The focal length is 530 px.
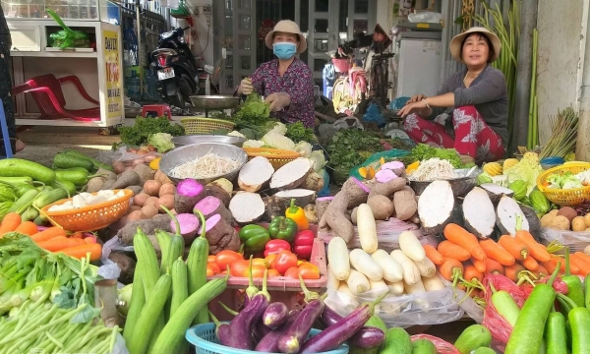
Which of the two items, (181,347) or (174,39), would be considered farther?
(174,39)

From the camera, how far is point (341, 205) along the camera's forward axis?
3203mm

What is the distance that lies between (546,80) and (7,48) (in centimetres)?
534

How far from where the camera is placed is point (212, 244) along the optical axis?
2832 mm

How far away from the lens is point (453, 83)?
558 centimetres

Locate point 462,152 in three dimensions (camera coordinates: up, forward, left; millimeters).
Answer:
(227, 5016, -1579)

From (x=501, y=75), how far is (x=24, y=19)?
18.9ft

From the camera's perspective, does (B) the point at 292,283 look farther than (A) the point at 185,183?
No

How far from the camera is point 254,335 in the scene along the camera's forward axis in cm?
182

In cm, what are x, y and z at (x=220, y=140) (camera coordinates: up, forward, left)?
(30, 427, 59)

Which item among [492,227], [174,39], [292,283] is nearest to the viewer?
[292,283]

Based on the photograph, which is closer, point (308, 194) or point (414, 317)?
point (414, 317)

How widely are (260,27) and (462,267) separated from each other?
12.4m

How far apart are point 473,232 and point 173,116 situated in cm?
707

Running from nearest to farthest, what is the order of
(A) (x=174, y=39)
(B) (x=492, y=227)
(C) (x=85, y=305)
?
(C) (x=85, y=305)
(B) (x=492, y=227)
(A) (x=174, y=39)

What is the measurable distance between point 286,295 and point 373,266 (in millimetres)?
434

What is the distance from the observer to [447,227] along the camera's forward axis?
9.54ft

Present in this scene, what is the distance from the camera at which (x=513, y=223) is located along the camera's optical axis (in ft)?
9.90

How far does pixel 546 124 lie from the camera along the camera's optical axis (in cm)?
554

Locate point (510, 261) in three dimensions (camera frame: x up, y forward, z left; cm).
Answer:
(-42, 266, -108)

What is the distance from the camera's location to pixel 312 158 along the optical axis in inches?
188

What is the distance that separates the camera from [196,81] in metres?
11.5

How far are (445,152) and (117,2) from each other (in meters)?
6.66
